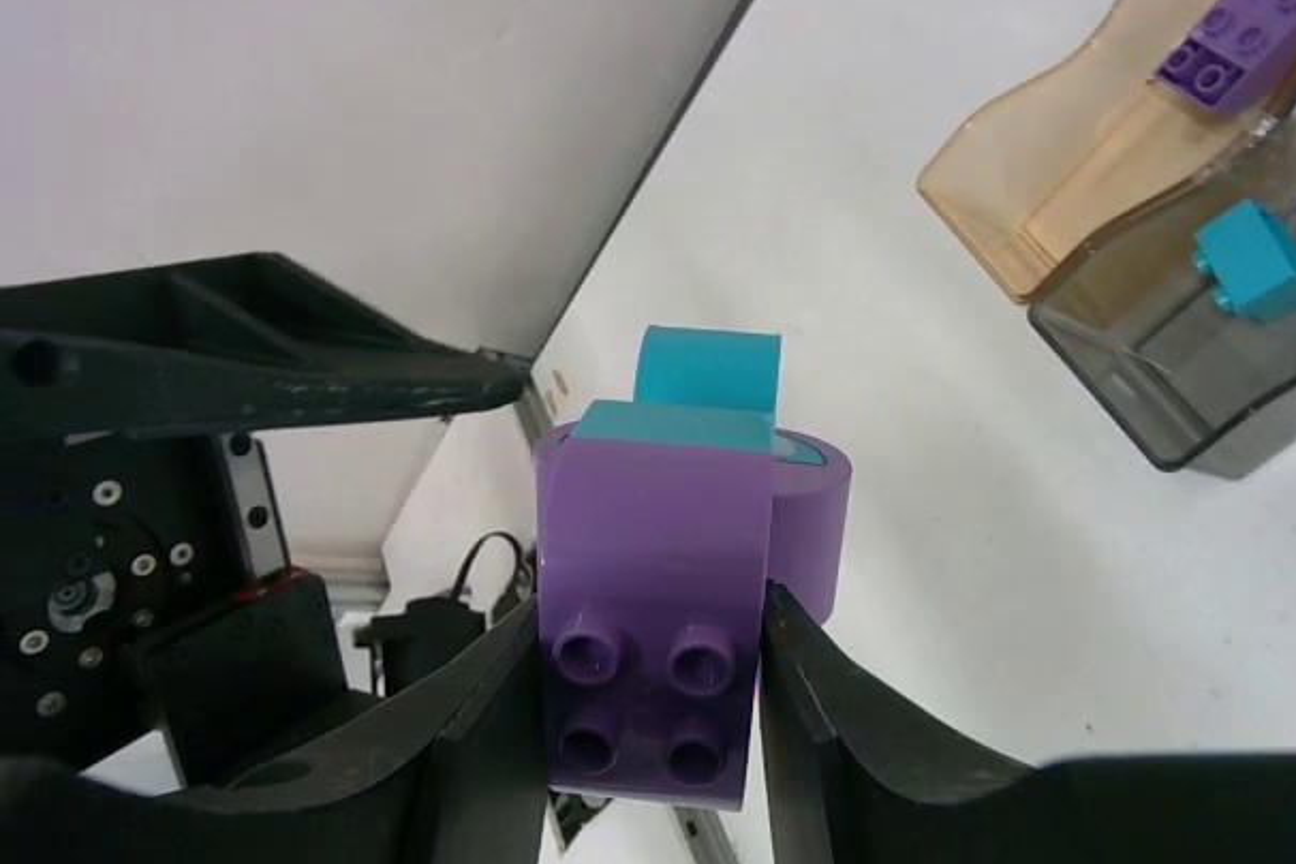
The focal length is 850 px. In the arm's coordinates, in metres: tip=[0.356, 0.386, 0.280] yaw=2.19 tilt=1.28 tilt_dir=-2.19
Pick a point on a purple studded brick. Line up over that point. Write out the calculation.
Purple studded brick: pixel (653, 531)
Where the gripper would land: (1171, 656)
Gap right in the picture ~ 0.024 m (as if seen from straight overhead; perspective puts the point's pixel left of the landing spot)
Gap up in the picture ~ 0.006 m
Picture right, in the arm's axes = (cos(yaw), sin(yaw)) = (cos(2.19), sin(2.19)) = (-0.580, 0.814)
Picture up, in the arm's axes = (-sin(yaw), cos(yaw)) = (-0.814, -0.580)
Move = gap right * picture right + gap up * picture up = 0.024 * (-0.580, 0.814) + 0.006 * (-0.814, -0.580) = (-0.019, 0.016) m
New position = tip + move = (0.356, 0.386) + (-0.019, 0.016) = (0.337, 0.402) m
Distance to move = sqrt((-0.019)**2 + 0.016**2) = 0.025 m
Already lined up (within 0.02 m)? 0.025 >= 0.02, so no
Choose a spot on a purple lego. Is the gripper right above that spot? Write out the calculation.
Purple lego: pixel (1232, 60)
Where the gripper would land: (1171, 656)
Gap right in the picture ~ 0.062 m
Gap up in the picture ~ 0.203 m
Picture right, in the arm's axes = (cos(yaw), sin(yaw)) = (cos(2.19), sin(2.19)) = (-0.580, 0.814)
Picture up, in the arm's axes = (-sin(yaw), cos(yaw)) = (-0.814, -0.580)
Move = gap right * picture right + gap up * picture up = 0.062 * (-0.580, 0.814) + 0.203 * (-0.814, -0.580) = (-0.201, -0.067) m
New position = tip + move = (0.356, 0.386) + (-0.201, -0.067) = (0.155, 0.319) m
Distance to move = sqrt((-0.201)**2 + (-0.067)**2) = 0.212 m
Lined up (within 0.02 m)? 0.212 >= 0.02, so no
